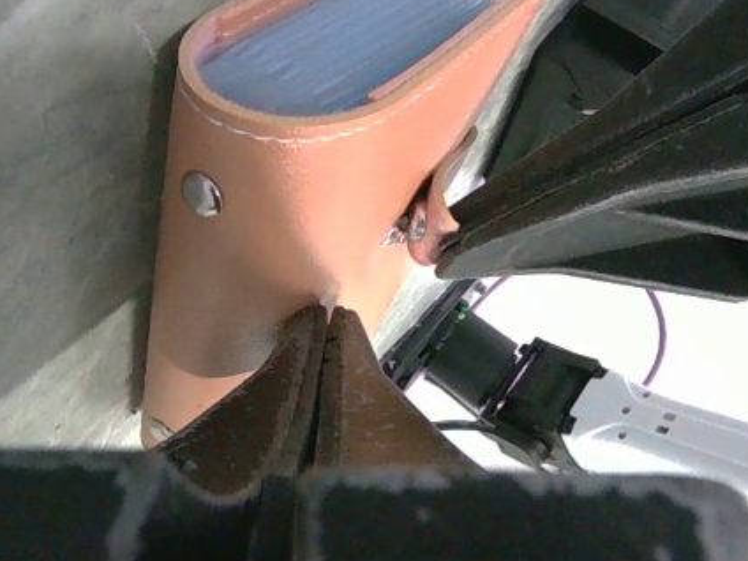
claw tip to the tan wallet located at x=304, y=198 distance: 48 millimetres.
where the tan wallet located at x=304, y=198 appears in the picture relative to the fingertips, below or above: Above.
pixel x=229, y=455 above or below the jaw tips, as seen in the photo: Below.
